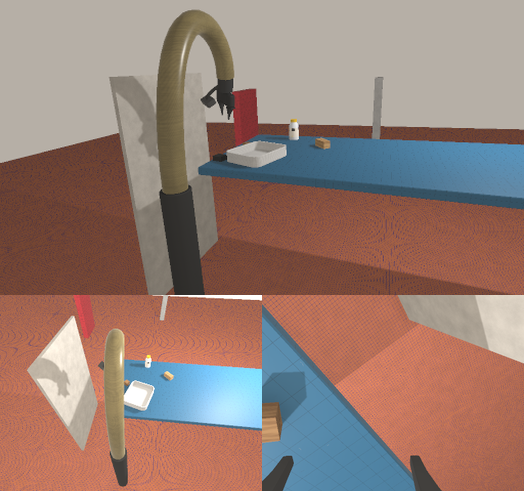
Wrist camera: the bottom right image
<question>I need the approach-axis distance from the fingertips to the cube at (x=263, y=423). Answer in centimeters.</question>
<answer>~9.4 centimeters</answer>
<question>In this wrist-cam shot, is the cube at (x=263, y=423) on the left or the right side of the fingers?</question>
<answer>left</answer>
